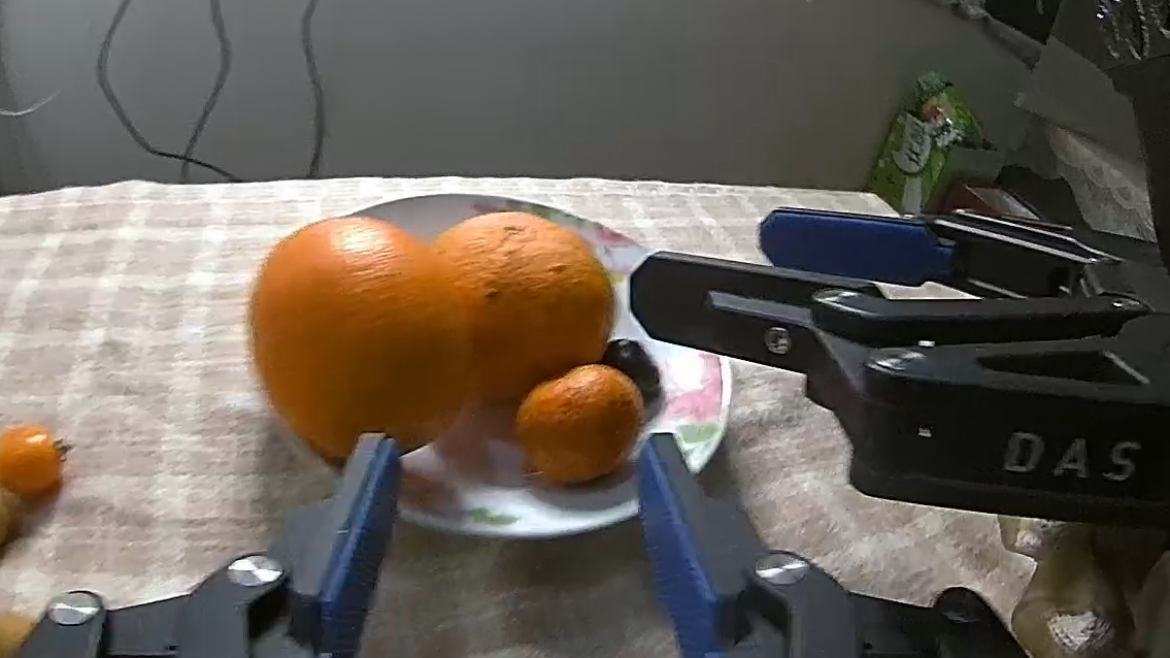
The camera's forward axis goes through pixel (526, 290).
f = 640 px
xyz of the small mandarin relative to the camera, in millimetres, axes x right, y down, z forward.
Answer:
(18, 40, 182)
